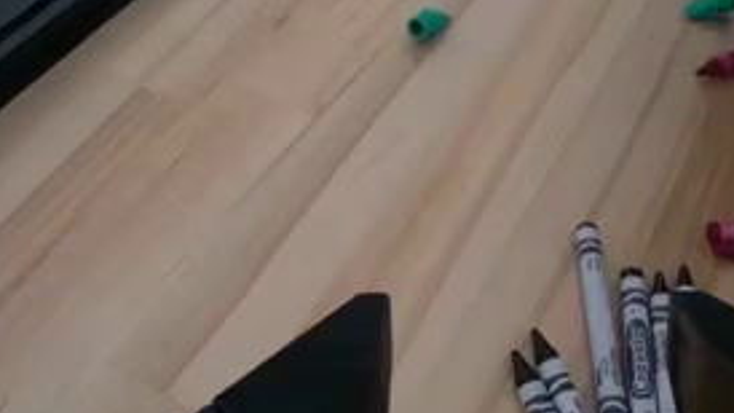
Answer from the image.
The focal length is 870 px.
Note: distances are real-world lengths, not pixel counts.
Length of the straight line joining the spot at pixel x=625, y=290 and the spot at pixel x=210, y=331? Write numbers in words. Answer: Five inches.
Estimate the camera's range to the spot at pixel x=411, y=266. Write numbers in words. Answer: Twelve inches.
distance from camera to the spot at pixel x=210, y=331? Write numbers in words. Answer: Eleven inches.
What depth does the camera see the spot at pixel x=362, y=108 at? Write numbers in words. Answer: Fourteen inches.
